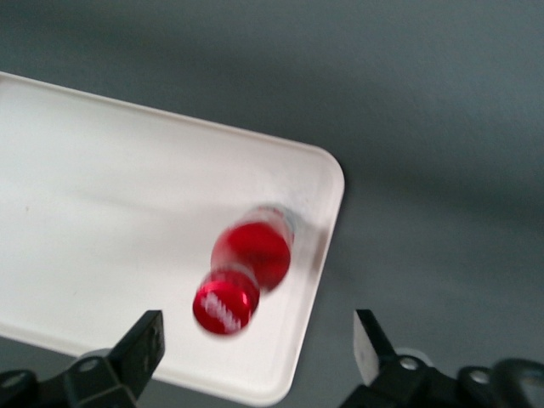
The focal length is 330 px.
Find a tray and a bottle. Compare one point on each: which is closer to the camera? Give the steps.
Tray: at (120, 191), depth ≈ 32.8 cm
Bottle: at (227, 306), depth ≈ 14.6 cm
Comparison: 14.6 < 32.8
Answer: bottle
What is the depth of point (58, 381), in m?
0.099
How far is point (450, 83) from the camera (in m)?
0.301
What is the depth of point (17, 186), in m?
0.333
